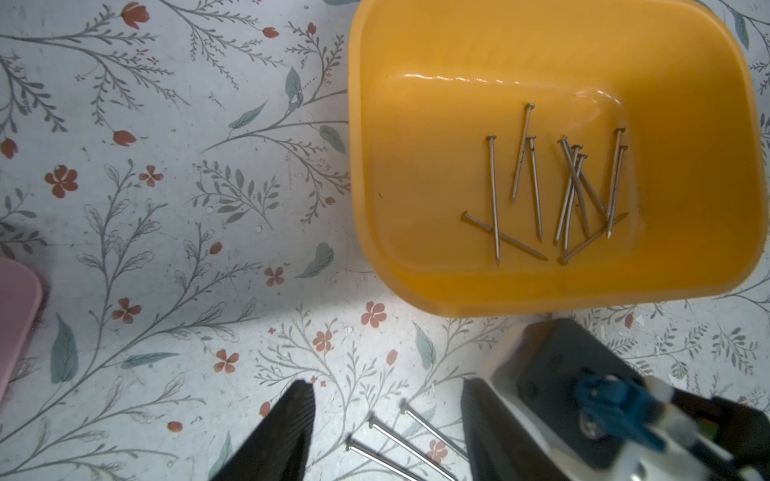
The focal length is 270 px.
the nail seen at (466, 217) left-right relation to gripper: Right.
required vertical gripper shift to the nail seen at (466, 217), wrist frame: Up: 1.5 cm.
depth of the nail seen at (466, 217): 19.1 cm.
